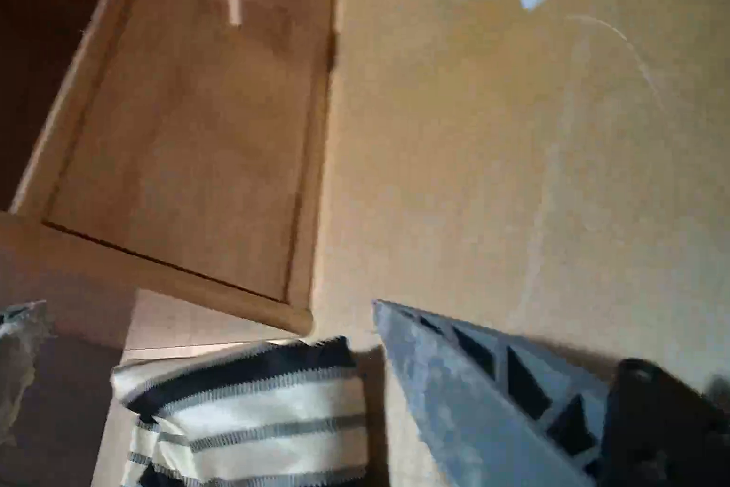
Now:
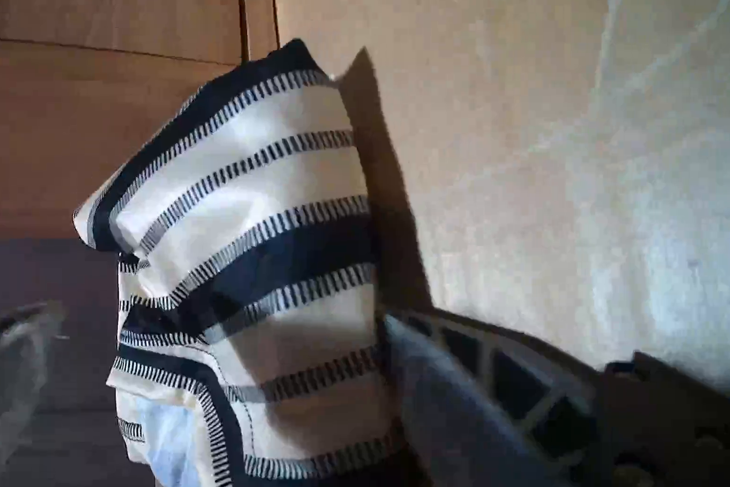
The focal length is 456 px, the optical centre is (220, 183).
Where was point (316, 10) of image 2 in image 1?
[351, 286]
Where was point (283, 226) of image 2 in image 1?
[316, 482]
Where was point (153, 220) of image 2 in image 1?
[212, 434]
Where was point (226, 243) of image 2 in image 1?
[266, 474]
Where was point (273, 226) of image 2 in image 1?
[309, 479]
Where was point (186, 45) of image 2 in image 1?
[248, 277]
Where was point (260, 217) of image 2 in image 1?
[300, 470]
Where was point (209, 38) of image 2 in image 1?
[264, 274]
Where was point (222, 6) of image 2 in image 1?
[279, 248]
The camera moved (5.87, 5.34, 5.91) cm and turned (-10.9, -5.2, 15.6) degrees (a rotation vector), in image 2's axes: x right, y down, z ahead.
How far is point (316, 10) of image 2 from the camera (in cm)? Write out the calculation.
In image 1: (351, 286)
Lens distortion: small
Corrected for the turn = (351, 286) rotated by (10.9, 5.2, -15.6) degrees = (406, 155)
Disparity in y = 155 - 10 = 145 px
Pixels from centre = 155 - 183 = -28 px
Depth = (focal length * move down - pixels from centre * move ahead) / disparity = (456 * 5.34 - (-28) * 5.91) / 145 = (2435.04 - (-165.48)) / 145 = 2600.52 / 145 = 17.9 cm
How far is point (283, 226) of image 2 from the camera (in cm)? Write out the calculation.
In image 1: (316, 482)
Lens distortion: too large to triangulate
Depth by eye ≈ 11.4 cm
